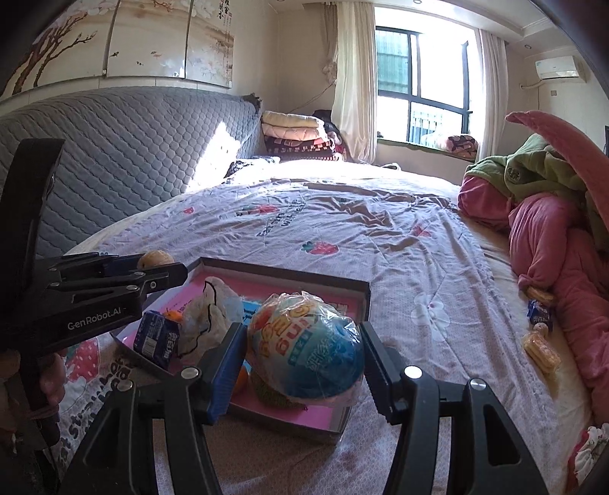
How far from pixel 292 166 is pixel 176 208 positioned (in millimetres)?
802

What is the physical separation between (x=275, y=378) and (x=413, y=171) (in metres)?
2.878

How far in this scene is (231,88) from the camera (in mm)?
1444

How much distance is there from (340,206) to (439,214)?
1.054ft

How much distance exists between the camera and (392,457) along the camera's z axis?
14.5cm

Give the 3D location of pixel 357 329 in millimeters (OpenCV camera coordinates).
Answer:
(26, 30, 108)

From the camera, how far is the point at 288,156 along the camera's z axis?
70.60 inches

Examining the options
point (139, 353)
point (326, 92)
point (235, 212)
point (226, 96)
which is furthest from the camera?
point (326, 92)

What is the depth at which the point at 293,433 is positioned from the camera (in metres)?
0.162

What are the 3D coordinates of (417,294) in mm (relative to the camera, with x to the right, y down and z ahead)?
(185, 45, 341)

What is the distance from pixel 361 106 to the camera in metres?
2.043

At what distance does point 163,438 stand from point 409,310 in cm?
35.2

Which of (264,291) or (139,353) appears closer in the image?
(139,353)

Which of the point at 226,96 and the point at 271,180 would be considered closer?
the point at 271,180

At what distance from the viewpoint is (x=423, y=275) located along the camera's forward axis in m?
0.391

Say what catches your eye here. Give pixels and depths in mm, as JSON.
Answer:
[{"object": "wrapped egg", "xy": [306, 345], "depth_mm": 94}, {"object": "quilted fabric headboard", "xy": [126, 160], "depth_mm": 640}]

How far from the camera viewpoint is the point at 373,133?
7.188ft

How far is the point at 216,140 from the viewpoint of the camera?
115.1 cm
